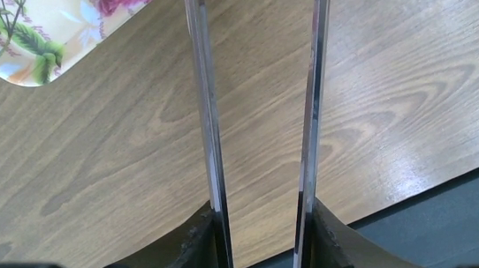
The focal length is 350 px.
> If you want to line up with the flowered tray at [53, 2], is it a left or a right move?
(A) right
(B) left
B
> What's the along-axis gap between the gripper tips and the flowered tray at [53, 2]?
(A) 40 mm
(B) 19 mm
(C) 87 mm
C
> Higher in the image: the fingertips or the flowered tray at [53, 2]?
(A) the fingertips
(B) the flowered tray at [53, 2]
B
